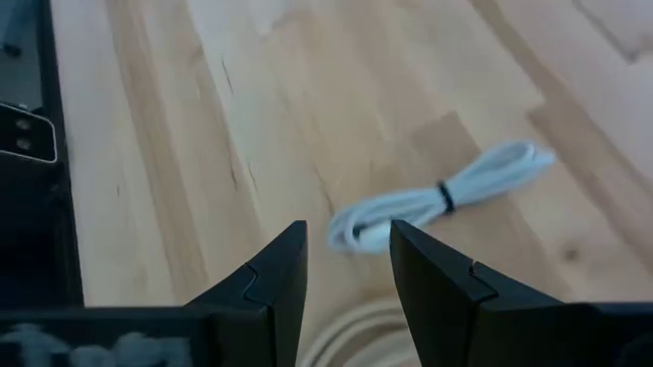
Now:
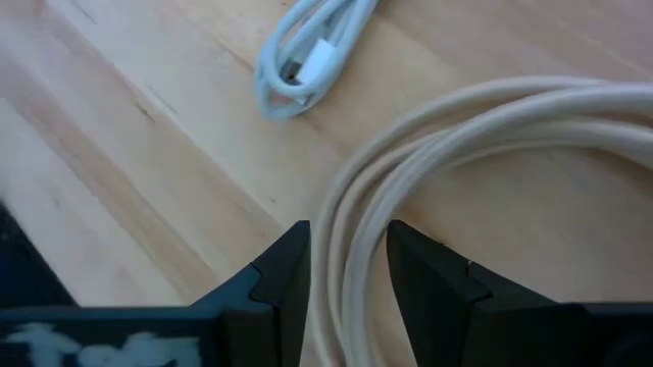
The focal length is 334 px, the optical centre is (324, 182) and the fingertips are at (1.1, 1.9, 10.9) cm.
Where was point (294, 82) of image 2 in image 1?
[356, 237]
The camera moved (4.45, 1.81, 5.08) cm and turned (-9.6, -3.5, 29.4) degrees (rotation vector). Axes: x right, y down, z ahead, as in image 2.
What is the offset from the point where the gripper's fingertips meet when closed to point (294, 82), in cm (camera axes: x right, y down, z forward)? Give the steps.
Match in image 1: (356, 237)
Lens distortion: small
With the camera's turn undone = (356, 237) rotated by (9.6, 3.5, -29.4) degrees = (384, 155)
Parallax in x = 384 - 294 = 90 px
Pixels from centre = 384 - 324 = 60 px
Depth = (focal length · move right - pixels from centre · move ahead) / parallax = (334 · 4.45 - 60 · 5.08) / 90 = (1486.3 - 304.8) / 90 = 1181.5 / 90 = 13.1 cm
Right of the camera = (x - centre x) · depth / focal length = (294 - 324) · 13.1 / 334 = -1.2 cm
Down from the camera = (y - centre y) · depth / focal length = (82 - 182) · 13.1 / 334 = -3.9 cm
Offset = (right, down, depth) - fingertips = (-1.2, -3.9, 13.1) - (1.1, 1.9, 10.9) = (-2.3, -5.8, 2.2) cm
Between the fingers? no
